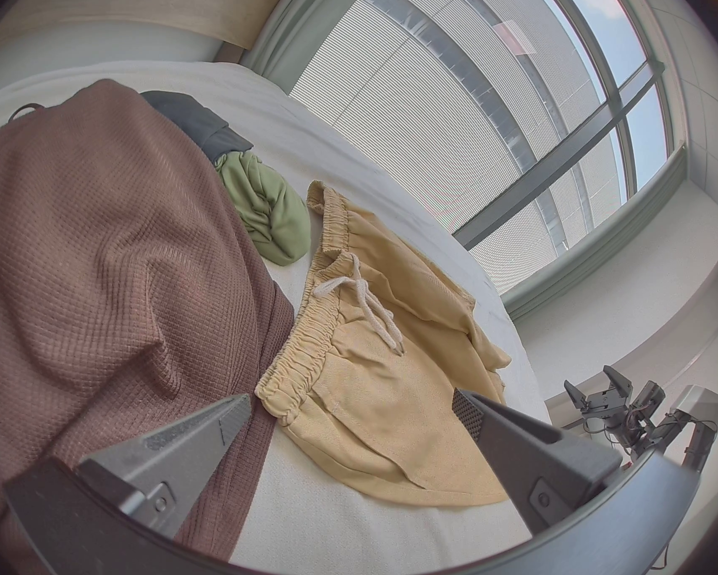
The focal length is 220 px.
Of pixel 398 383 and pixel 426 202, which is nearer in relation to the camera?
pixel 398 383

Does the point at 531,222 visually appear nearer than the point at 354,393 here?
No

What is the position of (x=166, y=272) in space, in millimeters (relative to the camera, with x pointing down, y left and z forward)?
(-7, 92, 82)

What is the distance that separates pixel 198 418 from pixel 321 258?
186 millimetres

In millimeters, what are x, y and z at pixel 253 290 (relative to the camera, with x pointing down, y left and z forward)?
(2, 77, 149)

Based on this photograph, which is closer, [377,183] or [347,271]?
[347,271]

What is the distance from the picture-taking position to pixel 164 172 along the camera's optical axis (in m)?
0.09

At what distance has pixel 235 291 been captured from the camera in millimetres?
122

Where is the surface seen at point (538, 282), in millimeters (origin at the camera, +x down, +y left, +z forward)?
(-42, -1459, 1482)

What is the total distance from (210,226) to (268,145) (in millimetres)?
275

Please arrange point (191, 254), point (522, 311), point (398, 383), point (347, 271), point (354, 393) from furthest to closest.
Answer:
point (522, 311) > point (347, 271) > point (398, 383) > point (354, 393) > point (191, 254)

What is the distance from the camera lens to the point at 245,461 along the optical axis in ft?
0.30

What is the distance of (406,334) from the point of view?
0.836 feet

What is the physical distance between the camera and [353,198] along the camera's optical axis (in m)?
0.42

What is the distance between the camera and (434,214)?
1356 millimetres

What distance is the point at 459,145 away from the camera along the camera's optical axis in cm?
103.8

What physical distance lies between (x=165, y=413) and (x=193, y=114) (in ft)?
0.82

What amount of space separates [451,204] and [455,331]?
128.2cm

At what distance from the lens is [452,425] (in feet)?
0.77

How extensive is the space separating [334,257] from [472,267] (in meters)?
1.09

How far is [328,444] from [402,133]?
50.63 inches

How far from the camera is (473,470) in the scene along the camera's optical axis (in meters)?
0.21

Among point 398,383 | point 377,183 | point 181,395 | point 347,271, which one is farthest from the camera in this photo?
point 377,183
